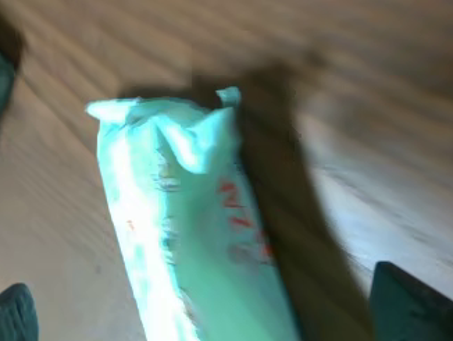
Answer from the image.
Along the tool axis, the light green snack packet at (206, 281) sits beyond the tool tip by 3.1 centimetres.
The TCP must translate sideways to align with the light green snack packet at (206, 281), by 0.5 centimetres right.
